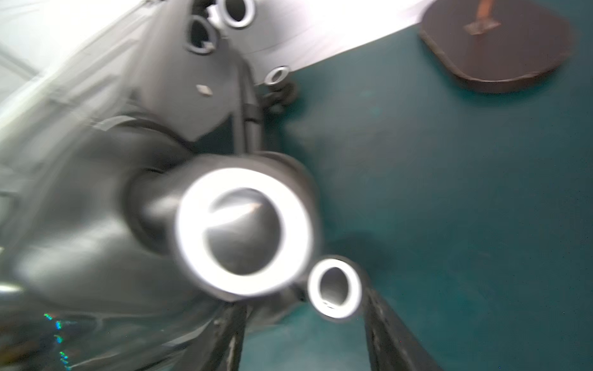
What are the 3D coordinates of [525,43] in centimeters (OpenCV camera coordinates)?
(26.9, -15.6, 25.3)

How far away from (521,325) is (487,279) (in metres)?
0.03

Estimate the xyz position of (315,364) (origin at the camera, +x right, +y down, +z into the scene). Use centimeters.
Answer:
(2.0, 17.1, 22.1)

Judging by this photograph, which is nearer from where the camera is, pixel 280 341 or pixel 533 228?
pixel 533 228

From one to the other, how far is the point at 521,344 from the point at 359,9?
18.45 inches

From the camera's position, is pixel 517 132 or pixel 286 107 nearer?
pixel 517 132

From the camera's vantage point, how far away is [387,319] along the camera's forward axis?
0.235 feet

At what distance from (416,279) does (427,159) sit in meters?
0.13

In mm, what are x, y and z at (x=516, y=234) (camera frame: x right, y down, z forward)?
(201, 42, 198)

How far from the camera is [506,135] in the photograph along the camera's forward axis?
238 mm

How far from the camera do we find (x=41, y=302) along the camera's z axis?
0.10 m

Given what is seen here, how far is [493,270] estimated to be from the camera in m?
0.19

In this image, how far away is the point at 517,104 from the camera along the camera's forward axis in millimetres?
246

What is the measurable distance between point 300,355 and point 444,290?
158 millimetres

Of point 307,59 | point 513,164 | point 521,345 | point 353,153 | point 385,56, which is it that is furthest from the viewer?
point 307,59

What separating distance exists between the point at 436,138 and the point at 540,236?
0.13 m

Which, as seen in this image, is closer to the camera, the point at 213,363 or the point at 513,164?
the point at 213,363

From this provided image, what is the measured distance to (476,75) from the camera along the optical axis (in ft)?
0.86

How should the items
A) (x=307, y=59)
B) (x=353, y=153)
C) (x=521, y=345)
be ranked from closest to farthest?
(x=521, y=345) → (x=353, y=153) → (x=307, y=59)

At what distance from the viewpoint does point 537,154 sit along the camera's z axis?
0.22 meters

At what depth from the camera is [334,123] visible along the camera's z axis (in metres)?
0.36

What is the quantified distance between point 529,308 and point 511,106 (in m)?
0.20

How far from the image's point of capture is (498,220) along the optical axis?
0.683 feet
